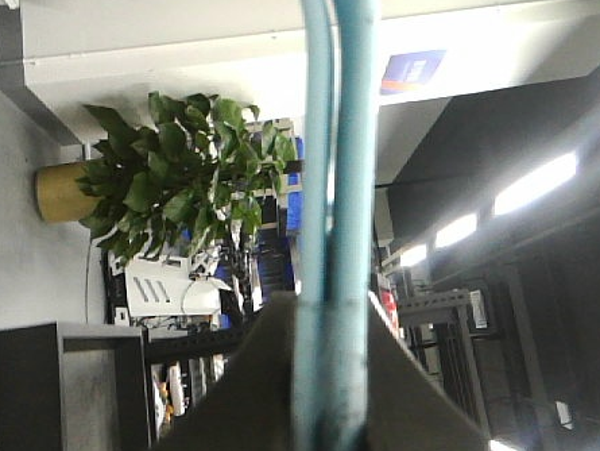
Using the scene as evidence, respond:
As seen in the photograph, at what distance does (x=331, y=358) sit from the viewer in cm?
8.4

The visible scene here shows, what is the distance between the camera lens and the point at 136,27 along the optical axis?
2.786 metres

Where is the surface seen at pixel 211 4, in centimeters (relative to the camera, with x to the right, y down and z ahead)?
(-38.1, -94.2, 279.9)

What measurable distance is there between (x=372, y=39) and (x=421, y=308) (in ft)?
6.352

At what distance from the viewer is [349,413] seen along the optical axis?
0.264 feet

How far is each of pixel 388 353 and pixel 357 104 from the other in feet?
0.114

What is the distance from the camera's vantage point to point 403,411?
8.1 cm

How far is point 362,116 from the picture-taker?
94 millimetres

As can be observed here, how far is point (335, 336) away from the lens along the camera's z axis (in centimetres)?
8.7

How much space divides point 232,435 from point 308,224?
27mm

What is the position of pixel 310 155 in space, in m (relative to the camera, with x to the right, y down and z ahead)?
(0.002, -0.010, 0.094)

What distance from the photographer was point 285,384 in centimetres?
8.4

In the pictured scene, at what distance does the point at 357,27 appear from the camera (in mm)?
91

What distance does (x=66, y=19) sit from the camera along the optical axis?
2733 millimetres

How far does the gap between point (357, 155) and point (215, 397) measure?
38 mm

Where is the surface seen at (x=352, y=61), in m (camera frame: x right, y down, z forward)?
(0.007, -0.023, 0.092)
